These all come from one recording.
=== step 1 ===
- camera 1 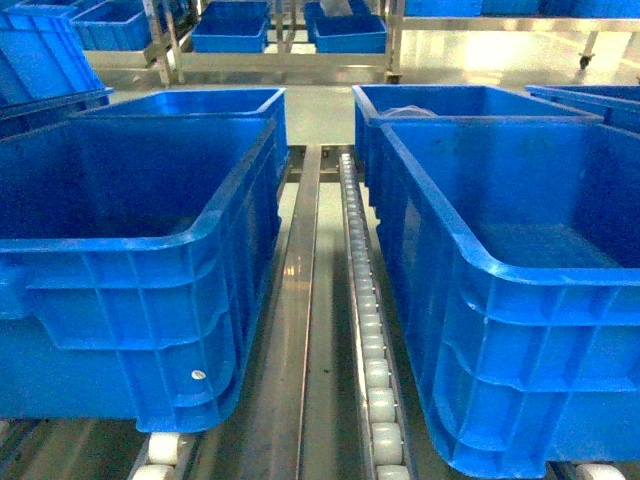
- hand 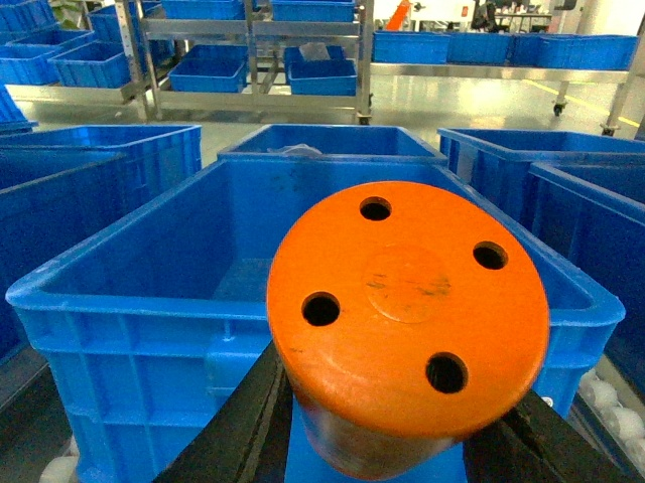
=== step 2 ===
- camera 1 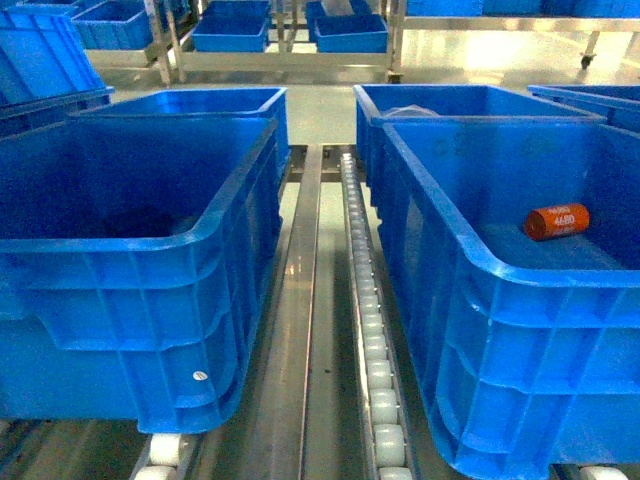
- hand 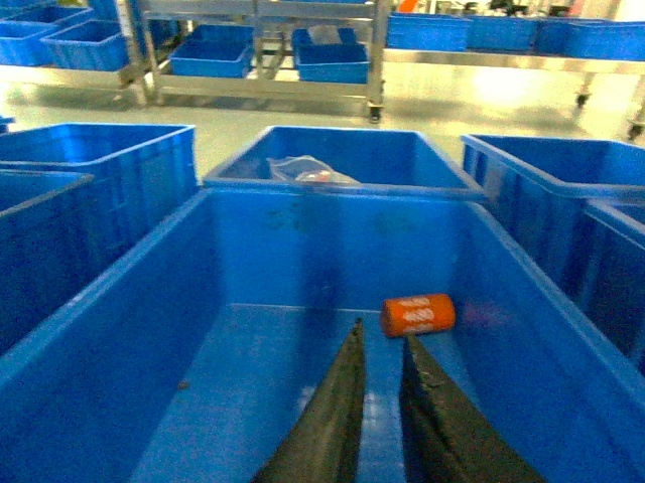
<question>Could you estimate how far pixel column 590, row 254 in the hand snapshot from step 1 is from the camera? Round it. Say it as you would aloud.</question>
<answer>eighteen inches</answer>
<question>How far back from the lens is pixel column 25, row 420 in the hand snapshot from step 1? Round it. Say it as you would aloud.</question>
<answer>fourteen inches</answer>
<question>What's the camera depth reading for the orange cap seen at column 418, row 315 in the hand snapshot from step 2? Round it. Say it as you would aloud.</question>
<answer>eighteen inches</answer>
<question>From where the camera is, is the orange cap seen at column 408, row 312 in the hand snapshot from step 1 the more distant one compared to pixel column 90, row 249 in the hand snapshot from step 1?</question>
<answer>nope</answer>
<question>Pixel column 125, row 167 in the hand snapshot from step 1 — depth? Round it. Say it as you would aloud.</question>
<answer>twenty-four inches</answer>
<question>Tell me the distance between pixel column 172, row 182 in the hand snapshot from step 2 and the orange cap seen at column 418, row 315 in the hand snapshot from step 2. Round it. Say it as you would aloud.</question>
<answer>twenty-three inches</answer>
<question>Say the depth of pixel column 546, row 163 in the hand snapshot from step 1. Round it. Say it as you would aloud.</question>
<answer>twenty-four inches</answer>
